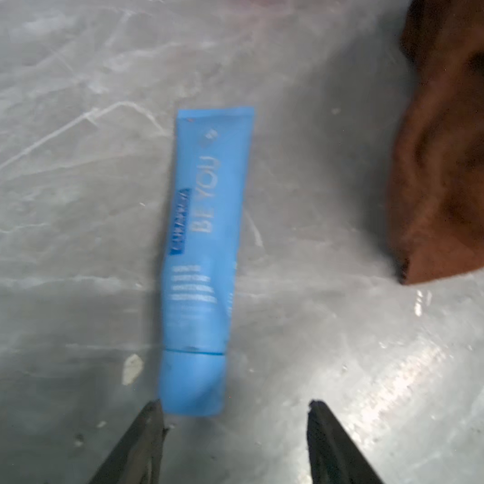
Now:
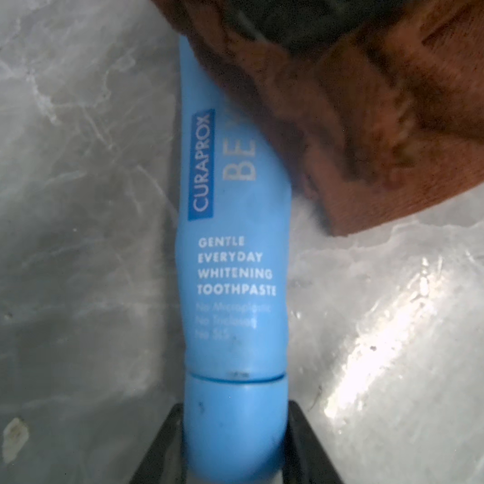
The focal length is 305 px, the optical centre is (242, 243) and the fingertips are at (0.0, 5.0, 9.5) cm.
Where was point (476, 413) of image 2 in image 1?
[449, 400]
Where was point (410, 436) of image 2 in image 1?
[403, 409]
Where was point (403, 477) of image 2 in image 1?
[397, 437]
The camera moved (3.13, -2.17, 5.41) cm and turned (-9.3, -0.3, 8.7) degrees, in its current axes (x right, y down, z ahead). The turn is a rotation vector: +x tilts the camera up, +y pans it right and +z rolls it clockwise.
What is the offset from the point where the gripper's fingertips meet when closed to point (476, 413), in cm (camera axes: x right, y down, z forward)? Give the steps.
In image 1: (449, 400)
Lens distortion: small
With the camera's turn undone = (449, 400) rotated by (9.3, 0.3, -8.7) degrees = (456, 312)
Shift in y = 312 - 413 = -101 px
Pixels from centre = 312 - 243 = 69 px
Depth = (focal length * move down - pixels from centre * move ahead) / shift = (305 * (-2.17) - 69 * 5.41) / (-101) = (-661.85 - 373.29) / (-101) = -1035.14 / (-101) = 10.2 cm
Right of the camera: about 7.9 cm
Down from the camera: about 5.3 cm
Offset = (right, down, depth) - fingertips = (7.9, 5.3, 10.2) - (0.0, 5.0, 9.5) = (7.9, 0.3, 0.7) cm
If I closed now, would that point be between the fingertips? no
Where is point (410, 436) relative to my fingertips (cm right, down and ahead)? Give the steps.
In image 1: (403, 409)
Lens distortion: small
With the camera's turn undone = (403, 409) rotated by (9.3, 0.3, -8.7) degrees = (413, 326)
Shift in y = 326 - 436 = -110 px
Pixels from centre = 326 - 243 = 83 px
Depth = (focal length * move down - pixels from centre * move ahead) / shift = (305 * (-2.17) - 83 * 5.41) / (-110) = (-661.85 - 449.03) / (-110) = -1110.88 / (-110) = 10.1 cm
Right of the camera: about 5.6 cm
Down from the camera: about 6.0 cm
Offset = (right, down, depth) - fingertips = (5.6, 6.0, 10.1) - (0.0, 5.0, 9.5) = (5.6, 1.0, 0.6) cm
If I closed now, would that point be between the fingertips? no
